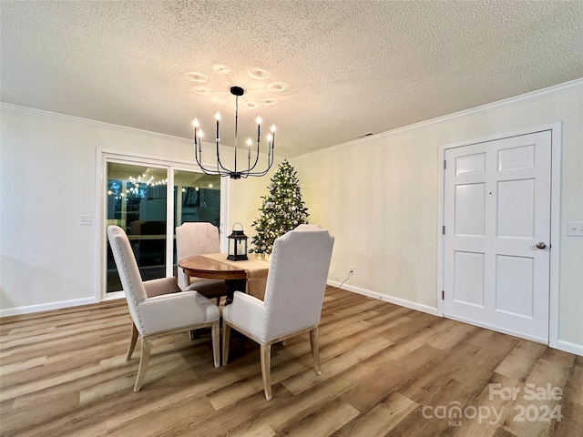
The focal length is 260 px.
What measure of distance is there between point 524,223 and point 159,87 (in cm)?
391

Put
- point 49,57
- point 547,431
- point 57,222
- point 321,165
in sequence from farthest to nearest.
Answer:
1. point 321,165
2. point 57,222
3. point 49,57
4. point 547,431

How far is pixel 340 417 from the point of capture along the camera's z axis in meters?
1.57

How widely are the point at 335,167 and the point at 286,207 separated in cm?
114

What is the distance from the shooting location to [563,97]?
2.44 meters

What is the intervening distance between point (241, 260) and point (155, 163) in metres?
2.59

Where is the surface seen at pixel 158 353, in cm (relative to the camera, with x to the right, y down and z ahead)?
(-117, 119, 228)

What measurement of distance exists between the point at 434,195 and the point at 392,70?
1.77 metres

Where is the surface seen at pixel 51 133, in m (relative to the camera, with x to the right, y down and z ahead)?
(-3.04, -1.08, 3.28)

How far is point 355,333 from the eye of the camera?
2723mm

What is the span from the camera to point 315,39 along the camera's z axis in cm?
184

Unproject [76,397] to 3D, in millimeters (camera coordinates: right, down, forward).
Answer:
(-1421, 1186, 1715)

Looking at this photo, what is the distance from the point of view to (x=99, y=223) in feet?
11.8

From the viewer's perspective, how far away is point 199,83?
2430 millimetres

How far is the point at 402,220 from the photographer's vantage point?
144 inches

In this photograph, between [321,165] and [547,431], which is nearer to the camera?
[547,431]

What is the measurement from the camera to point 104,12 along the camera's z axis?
5.27ft

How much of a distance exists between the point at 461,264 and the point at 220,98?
3.35 m

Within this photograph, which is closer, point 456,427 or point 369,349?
point 456,427

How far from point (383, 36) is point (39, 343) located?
12.8 feet

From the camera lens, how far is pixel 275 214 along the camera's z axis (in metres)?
4.48

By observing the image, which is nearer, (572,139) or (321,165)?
(572,139)

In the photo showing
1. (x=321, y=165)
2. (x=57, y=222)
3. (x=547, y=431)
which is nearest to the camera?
(x=547, y=431)
